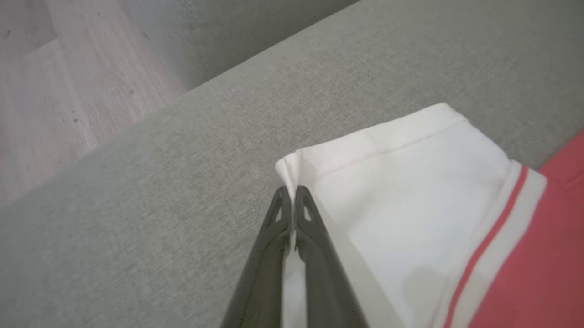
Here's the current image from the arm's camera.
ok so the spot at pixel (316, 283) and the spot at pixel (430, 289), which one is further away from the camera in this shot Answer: the spot at pixel (430, 289)
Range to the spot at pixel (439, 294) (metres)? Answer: approx. 0.095m
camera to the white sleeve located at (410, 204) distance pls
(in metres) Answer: approx. 0.111m
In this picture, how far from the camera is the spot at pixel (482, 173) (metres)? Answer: approx. 0.111m
